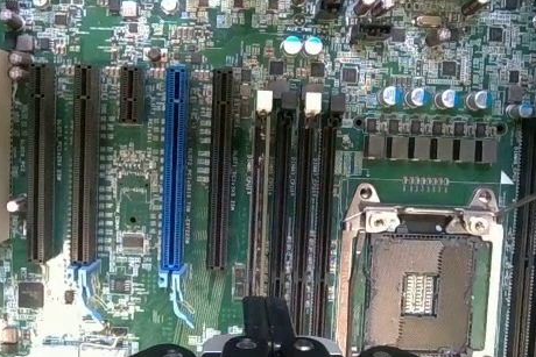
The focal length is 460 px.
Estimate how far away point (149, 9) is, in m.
0.208
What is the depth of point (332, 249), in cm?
21.2
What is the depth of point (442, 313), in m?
0.213
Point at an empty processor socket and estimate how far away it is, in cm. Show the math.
Location: (422, 287)
Endpoints: (369, 289), (471, 297)
Size in the image = √((471 − 369)² + (297 − 289)²) = 102 px
True size ≈ 4.9 cm
Distance from the camera = focal length × true size ÷ size in the image = 460 × 4.9 ÷ 102 = 22.1 cm
